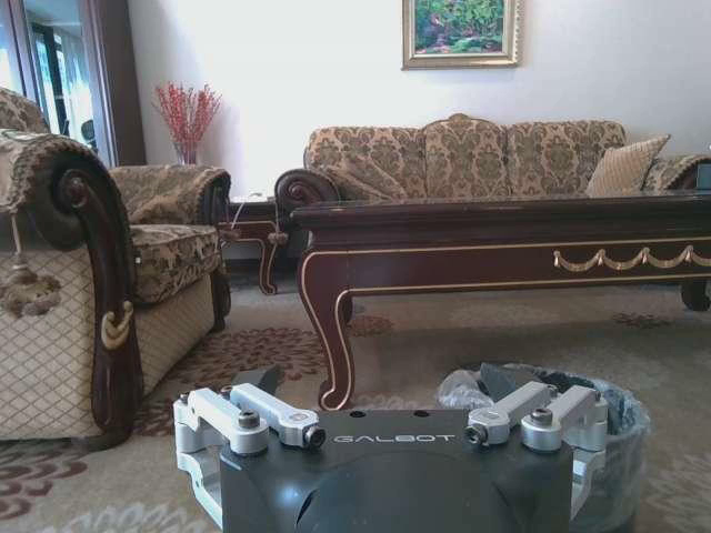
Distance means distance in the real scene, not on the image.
[INFO] pixel 696,221 → pixel 321,333 length: 3.0 feet.
[INFO] distance camera to pixel 184,265: 4.0 feet.
[INFO] sensor-to-pixel 321,333 distance: 3.5 feet.
[INFO] pixel 139,320 z distance from camera: 3.5 feet.
[INFO] pixel 684,315 distance from lens: 5.7 feet.
[INFO] pixel 696,221 depth from viewpoint: 3.4 feet.
[INFO] 3D dist pixel 139,320 to pixel 684,315: 6.5 feet.
